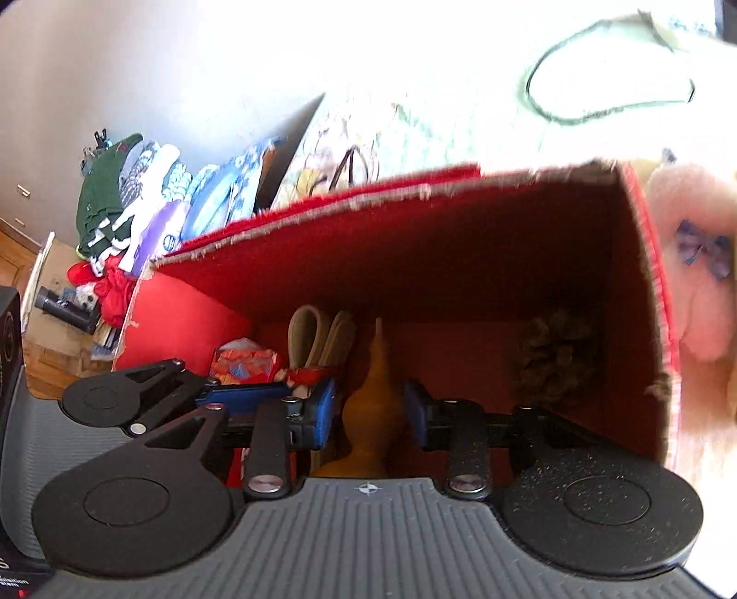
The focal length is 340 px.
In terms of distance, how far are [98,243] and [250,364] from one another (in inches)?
22.59

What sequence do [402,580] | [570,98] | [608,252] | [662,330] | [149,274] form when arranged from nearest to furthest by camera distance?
[402,580] < [662,330] < [608,252] < [149,274] < [570,98]

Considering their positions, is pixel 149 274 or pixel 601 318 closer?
pixel 601 318

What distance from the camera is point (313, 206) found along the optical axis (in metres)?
0.143

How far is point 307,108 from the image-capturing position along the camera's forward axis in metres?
0.561

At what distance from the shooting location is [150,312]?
0.222m

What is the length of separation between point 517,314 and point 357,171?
0.801 ft

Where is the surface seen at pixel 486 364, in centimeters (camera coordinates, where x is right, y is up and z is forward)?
(7.3, -4.1, 20.3)

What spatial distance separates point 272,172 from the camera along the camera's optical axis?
1.827ft

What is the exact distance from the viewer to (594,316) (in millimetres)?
152

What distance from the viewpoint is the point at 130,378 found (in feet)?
0.474

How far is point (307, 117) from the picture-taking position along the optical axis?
0.579 m

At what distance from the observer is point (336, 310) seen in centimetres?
23.7

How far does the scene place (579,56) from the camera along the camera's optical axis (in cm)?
27.7

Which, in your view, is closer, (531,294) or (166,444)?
(166,444)

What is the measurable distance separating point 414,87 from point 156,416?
44.9 cm

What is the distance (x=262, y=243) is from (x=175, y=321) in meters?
0.130

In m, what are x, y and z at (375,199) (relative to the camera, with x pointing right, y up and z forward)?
(0.002, 0.038, 0.128)

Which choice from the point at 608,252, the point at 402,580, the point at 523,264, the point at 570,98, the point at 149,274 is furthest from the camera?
the point at 570,98

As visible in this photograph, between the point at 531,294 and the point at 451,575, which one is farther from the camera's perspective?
the point at 531,294

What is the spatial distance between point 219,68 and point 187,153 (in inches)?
10.87

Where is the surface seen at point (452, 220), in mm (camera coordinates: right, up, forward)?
(32, 31, 130)

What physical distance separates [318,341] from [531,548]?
0.189m
